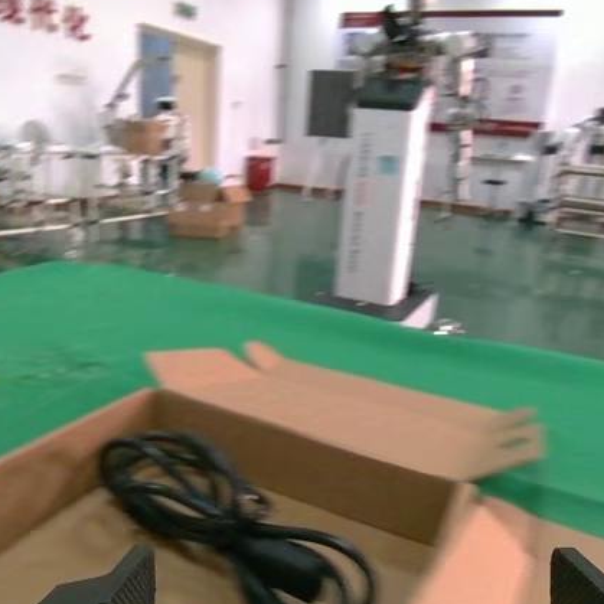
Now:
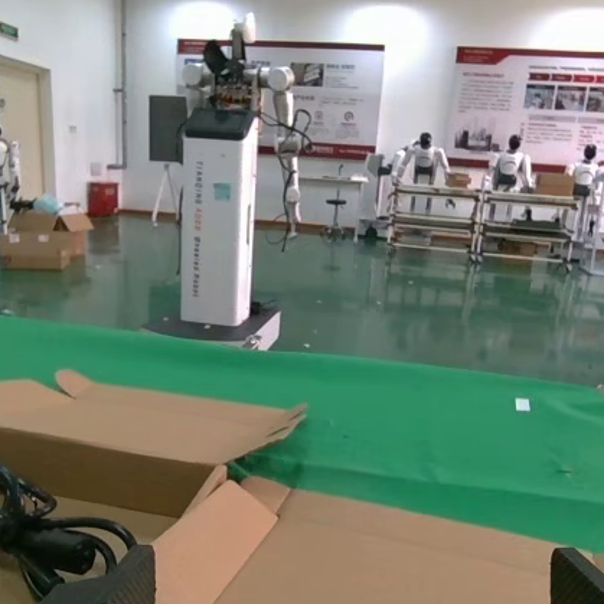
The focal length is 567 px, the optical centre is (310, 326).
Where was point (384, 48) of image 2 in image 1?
[562, 13]
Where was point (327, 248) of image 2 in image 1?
[481, 231]
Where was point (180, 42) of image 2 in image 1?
[345, 16]
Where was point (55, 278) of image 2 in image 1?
[213, 247]
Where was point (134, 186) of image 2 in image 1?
[289, 161]
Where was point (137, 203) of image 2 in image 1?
[291, 178]
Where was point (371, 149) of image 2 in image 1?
[537, 125]
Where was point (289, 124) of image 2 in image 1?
[462, 95]
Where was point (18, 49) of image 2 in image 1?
[195, 28]
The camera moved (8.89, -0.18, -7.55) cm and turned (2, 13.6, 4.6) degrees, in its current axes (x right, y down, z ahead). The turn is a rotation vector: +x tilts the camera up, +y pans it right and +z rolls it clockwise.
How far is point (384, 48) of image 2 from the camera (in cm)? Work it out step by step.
Same point in image 1: (562, 13)
Lens distortion: small
Without the rotation = (562, 13) rotated by (-2, -13.6, -4.6) degrees = (389, 45)
Disparity in x = 389 − 384 = 5 px, too small to triangulate
Estimated depth ≈ 620.7 cm
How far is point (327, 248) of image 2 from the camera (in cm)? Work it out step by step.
Same point in image 1: (481, 231)
Lens distortion: small
Without the rotation = (481, 231) rotated by (-2, -13.6, -4.6) degrees = (334, 247)
Disparity in x = 334 − 327 = 7 px, too small to triangulate
Estimated depth ≈ 615.4 cm
